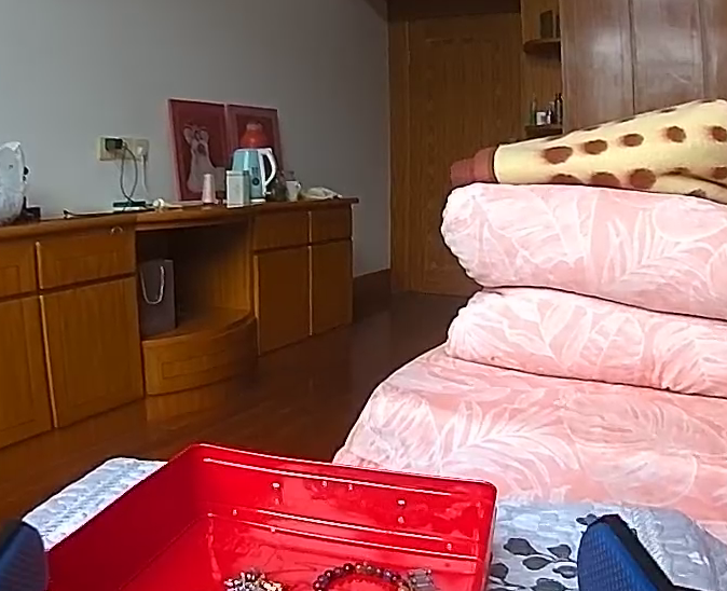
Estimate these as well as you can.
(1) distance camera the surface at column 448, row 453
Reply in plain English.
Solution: Depth: 92.7 centimeters.
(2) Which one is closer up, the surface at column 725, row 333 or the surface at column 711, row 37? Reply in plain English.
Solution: The nearer one is the surface at column 725, row 333.
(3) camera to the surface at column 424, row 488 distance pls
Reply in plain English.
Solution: Roughly 47.2 centimeters.
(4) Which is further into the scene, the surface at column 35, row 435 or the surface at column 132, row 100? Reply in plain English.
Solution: The more distant is the surface at column 132, row 100.
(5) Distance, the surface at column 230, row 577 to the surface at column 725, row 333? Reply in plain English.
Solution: roughly 85.6 centimeters
